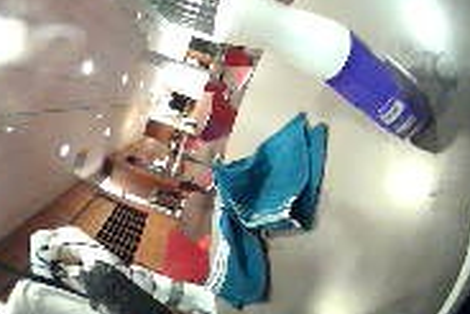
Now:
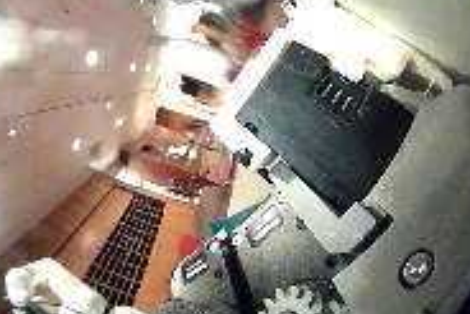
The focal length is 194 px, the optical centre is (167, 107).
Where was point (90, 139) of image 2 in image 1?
[78, 146]
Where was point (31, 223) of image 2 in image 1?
[14, 225]
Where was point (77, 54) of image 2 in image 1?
[74, 62]
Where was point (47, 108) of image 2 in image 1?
[39, 110]
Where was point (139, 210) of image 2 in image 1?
[121, 220]
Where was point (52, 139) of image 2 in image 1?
[41, 142]
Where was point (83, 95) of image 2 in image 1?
[75, 102]
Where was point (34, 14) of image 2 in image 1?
[36, 17]
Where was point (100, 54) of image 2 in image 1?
[95, 65]
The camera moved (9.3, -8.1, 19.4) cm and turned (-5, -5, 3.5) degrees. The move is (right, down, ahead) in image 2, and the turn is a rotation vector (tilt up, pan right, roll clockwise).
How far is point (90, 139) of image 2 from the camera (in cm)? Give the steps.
In image 1: (78, 146)
Lens distortion: too large to triangulate
Depth ≈ 379.1 cm
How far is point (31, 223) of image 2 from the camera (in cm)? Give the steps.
In image 1: (14, 225)
Lens distortion: too large to triangulate
Depth ≈ 245.2 cm
